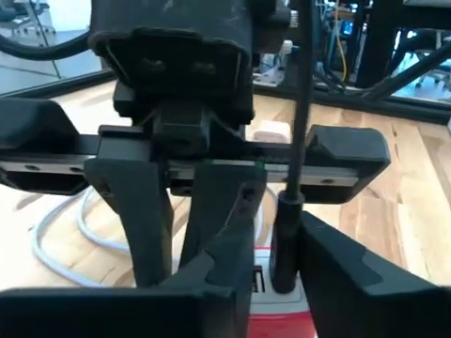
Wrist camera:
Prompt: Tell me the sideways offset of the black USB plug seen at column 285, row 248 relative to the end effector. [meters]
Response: 0.002 m to the right

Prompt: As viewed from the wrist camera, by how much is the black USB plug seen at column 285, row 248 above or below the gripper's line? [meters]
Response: 0.001 m down

